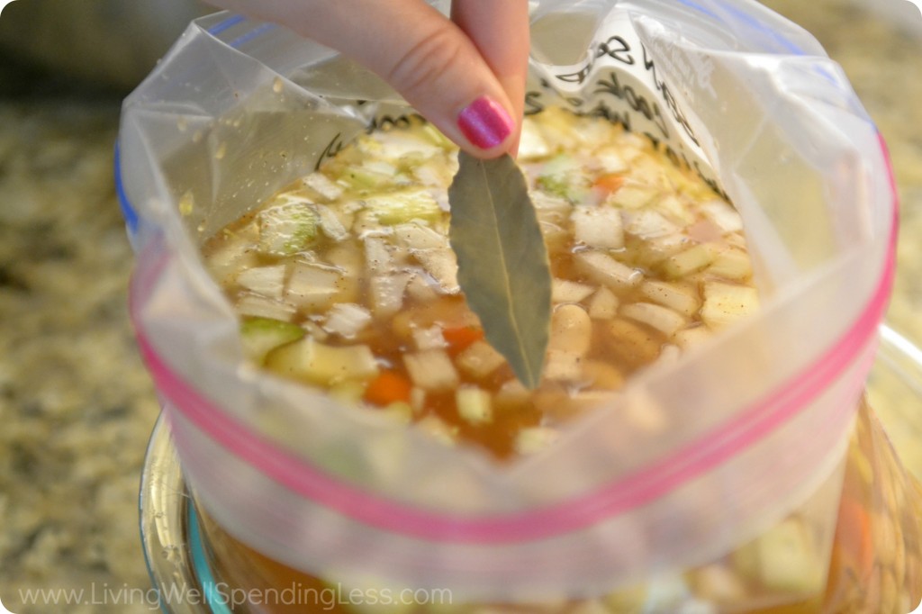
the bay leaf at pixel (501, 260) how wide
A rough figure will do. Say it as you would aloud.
Two centimetres.
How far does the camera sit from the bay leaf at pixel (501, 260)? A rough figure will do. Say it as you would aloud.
Thirty-five centimetres.
